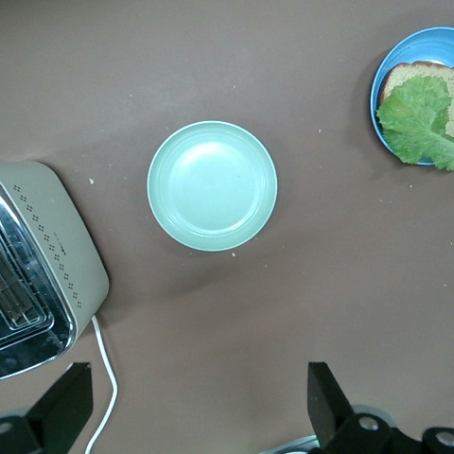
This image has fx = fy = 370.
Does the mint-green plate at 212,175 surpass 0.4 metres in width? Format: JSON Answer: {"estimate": false}
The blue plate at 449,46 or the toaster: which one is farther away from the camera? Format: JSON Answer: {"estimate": "blue plate"}
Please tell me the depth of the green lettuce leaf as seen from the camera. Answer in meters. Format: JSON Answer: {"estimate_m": 0.531}
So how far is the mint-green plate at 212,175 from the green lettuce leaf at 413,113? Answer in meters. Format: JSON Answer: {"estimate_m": 0.310}
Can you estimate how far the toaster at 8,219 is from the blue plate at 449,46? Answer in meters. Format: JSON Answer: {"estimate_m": 0.654}
